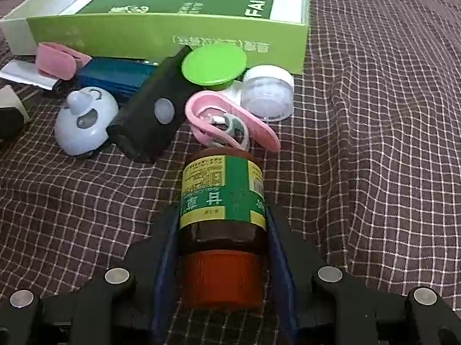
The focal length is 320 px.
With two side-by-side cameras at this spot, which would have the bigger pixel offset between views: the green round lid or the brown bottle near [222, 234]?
the brown bottle
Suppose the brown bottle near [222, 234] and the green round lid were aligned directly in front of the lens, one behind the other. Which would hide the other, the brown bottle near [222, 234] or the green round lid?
the brown bottle
